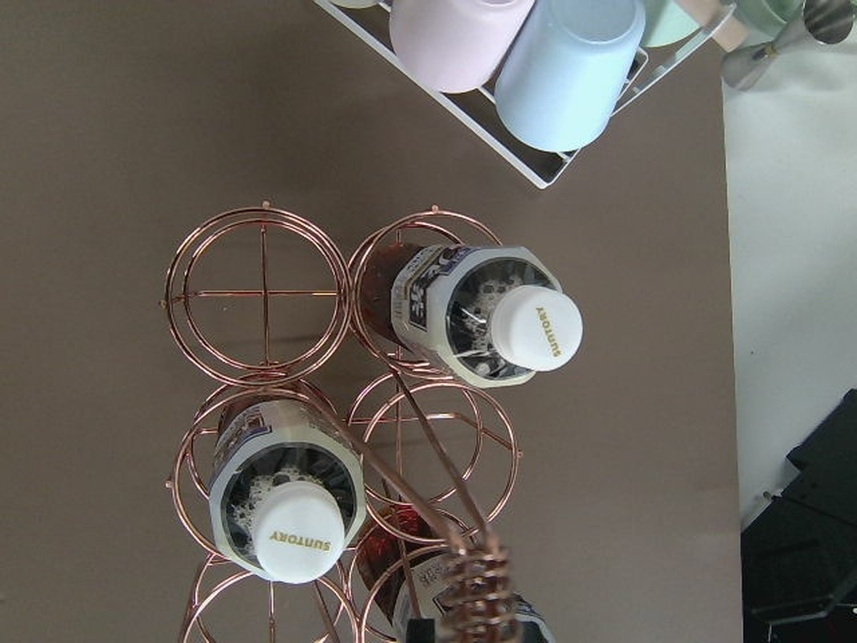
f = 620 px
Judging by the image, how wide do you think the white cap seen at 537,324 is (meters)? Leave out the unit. 0.035
